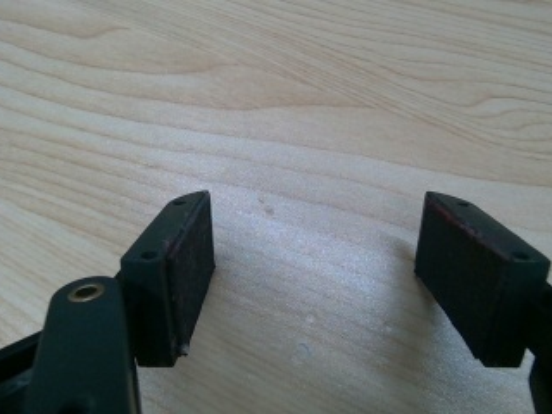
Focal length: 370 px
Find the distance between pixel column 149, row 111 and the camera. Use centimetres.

13.6 cm

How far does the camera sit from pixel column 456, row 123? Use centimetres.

13.2 cm

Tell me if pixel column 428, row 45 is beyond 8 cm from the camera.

Yep

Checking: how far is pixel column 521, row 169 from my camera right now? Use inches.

4.8 in

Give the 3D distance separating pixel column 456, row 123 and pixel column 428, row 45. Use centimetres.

4.2 cm

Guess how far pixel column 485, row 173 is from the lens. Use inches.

4.8 in

